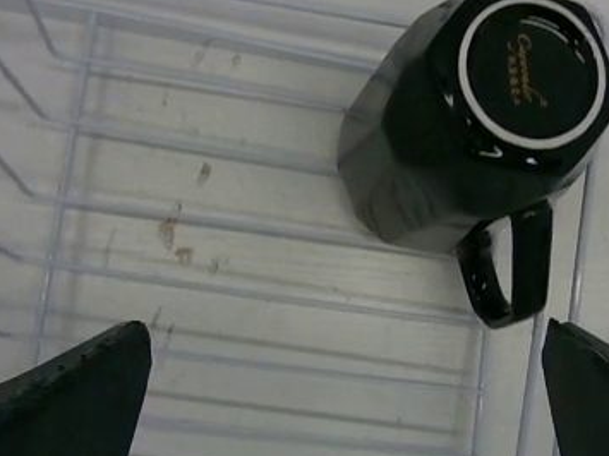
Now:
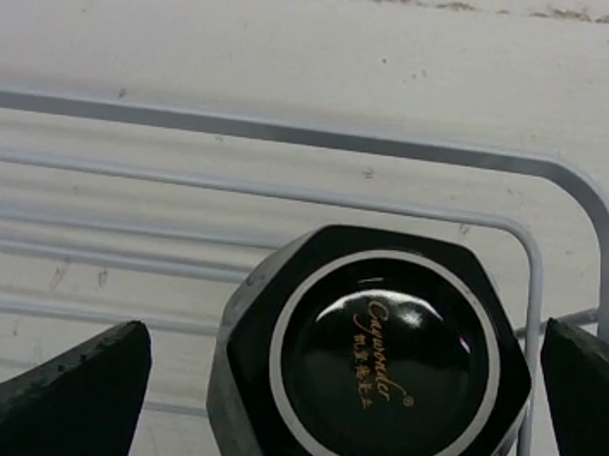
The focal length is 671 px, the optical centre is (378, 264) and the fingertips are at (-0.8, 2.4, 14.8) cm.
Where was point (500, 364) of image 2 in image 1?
[605, 80]
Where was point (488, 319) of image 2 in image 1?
[599, 51]
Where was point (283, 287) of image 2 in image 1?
[464, 17]
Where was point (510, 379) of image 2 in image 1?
out of view
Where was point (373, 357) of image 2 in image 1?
[520, 72]
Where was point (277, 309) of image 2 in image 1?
[462, 31]
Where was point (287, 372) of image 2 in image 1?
[470, 73]
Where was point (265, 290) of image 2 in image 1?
[449, 19]
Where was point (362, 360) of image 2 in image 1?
[514, 74]
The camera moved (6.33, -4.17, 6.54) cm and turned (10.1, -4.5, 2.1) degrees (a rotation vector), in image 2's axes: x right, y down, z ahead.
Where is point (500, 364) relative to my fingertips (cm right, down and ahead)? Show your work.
Same point in image 1: (605, 80)
Lens distortion: small
With the camera's turn undone = (605, 80) rotated by (-10.1, 4.5, -2.1) degrees = (652, 190)
Parallax in y = 190 - 364 = -174 px
Pixels from centre = 190 - 264 = -74 px
Depth = (focal length × move down - pixels from centre × move ahead) / parallax = (671 × (-4.17) - (-74) × 6.54) / (-174) = (-2798.07 - (-483.96)) / (-174) = -2314.11 / (-174) = 13.3 cm
Right of the camera = (x - centre x) × depth / focal length = (500 - 378) × 13.3 / 671 = 2.4 cm
Down from the camera = (y - centre y) × depth / focal length = (364 - 264) × 13.3 / 671 = 2.0 cm
Offset = (right, down, depth) - fingertips = (2.4, 2.0, 13.3) - (-0.8, 2.4, 14.8) = (3.2, -0.4, -1.5) cm
Would closing now pinch that exact spot? maybe
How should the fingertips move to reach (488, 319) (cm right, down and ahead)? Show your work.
Same point in image 1: (599, 51)
Lens distortion: small
With the camera's turn undone = (599, 51) rotated by (-10.1, 4.5, -2.1) degrees = (643, 163)
Parallax in y = 163 - 319 = -156 px
Pixels from centre = 163 - 264 = -101 px
Depth = (focal length × move down - pixels from centre × move ahead) / parallax = (671 × (-4.17) - (-101) × 6.54) / (-156) = (-2798.07 - (-660.54)) / (-156) = -2137.53 / (-156) = 13.7 cm
Right of the camera = (x - centre x) × depth / focal length = (488 - 378) × 13.7 / 671 = 2.2 cm
Down from the camera = (y - centre y) × depth / focal length = (319 - 264) × 13.7 / 671 = 1.1 cm
Offset = (right, down, depth) - fingertips = (2.2, 1.1, 13.7) - (-0.8, 2.4, 14.8) = (3.0, -1.3, -1.1) cm
Would closing now pinch that exact spot? maybe
